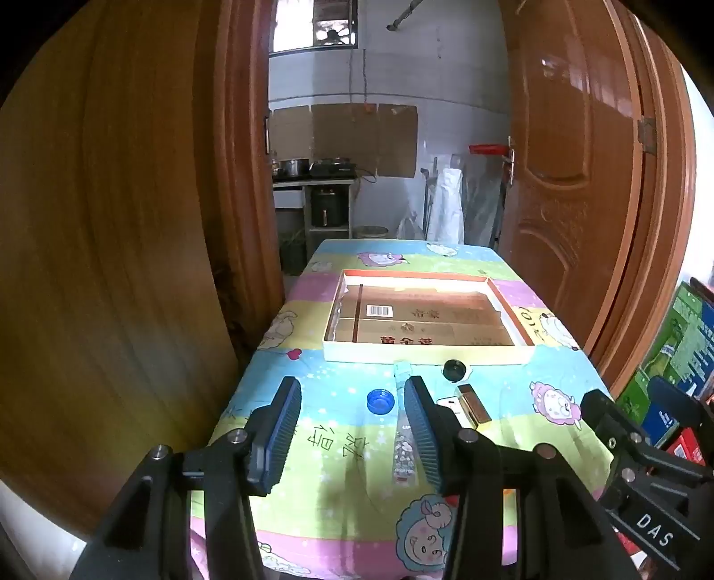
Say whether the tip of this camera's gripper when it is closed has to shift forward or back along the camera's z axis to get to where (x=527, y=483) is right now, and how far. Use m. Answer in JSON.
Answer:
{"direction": "back", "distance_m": 0.075}

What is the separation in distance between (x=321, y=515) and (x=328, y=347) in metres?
0.203

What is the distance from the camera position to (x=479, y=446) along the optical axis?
67mm

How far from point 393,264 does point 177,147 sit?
531 mm

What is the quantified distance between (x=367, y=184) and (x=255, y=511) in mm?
2312

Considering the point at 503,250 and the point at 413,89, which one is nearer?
the point at 503,250

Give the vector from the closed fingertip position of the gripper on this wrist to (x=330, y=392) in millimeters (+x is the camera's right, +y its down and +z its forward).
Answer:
(-27, 59, 178)

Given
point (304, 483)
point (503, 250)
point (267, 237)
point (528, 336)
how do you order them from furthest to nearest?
1. point (503, 250)
2. point (267, 237)
3. point (528, 336)
4. point (304, 483)

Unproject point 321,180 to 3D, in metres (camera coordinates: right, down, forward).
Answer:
(-0.221, -0.877, 1.678)

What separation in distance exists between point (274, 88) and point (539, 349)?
102.69 inches

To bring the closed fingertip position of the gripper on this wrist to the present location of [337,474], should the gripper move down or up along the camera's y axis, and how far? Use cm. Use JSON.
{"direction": "down", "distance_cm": 11.6}

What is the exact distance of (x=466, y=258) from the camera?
69.5cm

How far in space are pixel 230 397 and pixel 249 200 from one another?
0.270 m

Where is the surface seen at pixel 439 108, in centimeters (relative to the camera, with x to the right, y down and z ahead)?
(72.1, -171.8, 175.5)

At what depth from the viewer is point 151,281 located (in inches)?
7.06

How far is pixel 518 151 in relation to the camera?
92.5 centimetres

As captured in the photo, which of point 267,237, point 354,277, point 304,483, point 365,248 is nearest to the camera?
point 304,483

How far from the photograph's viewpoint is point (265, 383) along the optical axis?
1.039 ft

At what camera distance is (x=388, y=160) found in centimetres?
203.9

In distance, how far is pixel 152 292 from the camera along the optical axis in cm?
18.2

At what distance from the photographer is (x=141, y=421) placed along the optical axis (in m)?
0.160

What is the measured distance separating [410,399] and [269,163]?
1.381 ft

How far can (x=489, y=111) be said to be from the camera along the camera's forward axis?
5.572 ft

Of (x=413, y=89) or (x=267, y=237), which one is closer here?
(x=267, y=237)

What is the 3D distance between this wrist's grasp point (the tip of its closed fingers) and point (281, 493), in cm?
16.0

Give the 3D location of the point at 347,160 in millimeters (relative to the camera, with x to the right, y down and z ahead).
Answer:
(-44, -1049, 1697)

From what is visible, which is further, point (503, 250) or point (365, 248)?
point (503, 250)
